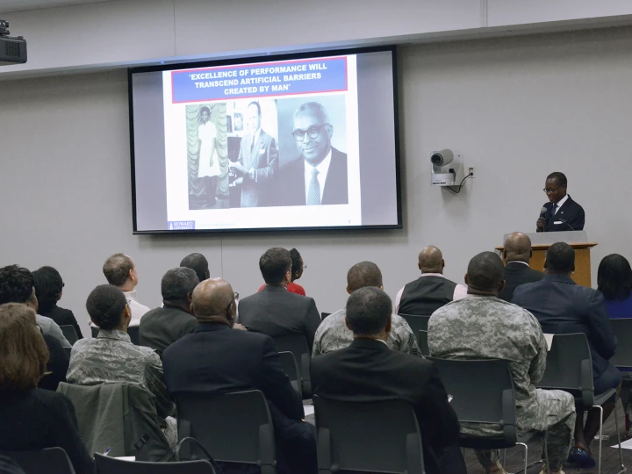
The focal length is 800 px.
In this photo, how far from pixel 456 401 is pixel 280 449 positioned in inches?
31.1

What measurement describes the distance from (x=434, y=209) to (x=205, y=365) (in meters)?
5.07

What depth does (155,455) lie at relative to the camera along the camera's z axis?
318 centimetres

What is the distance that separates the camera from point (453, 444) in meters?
2.96

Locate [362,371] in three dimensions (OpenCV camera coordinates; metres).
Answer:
(0.16, 0.47, 2.82)

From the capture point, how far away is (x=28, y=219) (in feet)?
31.6

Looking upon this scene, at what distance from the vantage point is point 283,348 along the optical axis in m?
4.55

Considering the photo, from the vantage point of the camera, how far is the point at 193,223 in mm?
8658

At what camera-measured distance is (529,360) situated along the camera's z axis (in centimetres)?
339

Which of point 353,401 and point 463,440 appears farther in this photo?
point 463,440

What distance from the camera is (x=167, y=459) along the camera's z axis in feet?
10.6

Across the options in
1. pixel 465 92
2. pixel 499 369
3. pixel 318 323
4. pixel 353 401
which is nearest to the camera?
pixel 353 401

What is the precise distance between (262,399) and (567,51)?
5464 mm

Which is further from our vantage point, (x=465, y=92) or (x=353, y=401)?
(x=465, y=92)

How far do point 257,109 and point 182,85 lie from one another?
0.92 metres

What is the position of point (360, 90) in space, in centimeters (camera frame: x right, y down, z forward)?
(43, -143, 787)

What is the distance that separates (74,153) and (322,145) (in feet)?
10.3

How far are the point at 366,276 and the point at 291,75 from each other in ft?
14.5

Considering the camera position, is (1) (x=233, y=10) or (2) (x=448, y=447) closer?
(2) (x=448, y=447)

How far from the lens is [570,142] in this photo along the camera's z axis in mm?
7294

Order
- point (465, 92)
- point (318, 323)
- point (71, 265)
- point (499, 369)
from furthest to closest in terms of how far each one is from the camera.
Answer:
point (71, 265) > point (465, 92) > point (318, 323) > point (499, 369)

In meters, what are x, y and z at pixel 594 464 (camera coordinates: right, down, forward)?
(1.55, 1.26, 4.45)

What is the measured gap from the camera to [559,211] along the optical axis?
267 inches
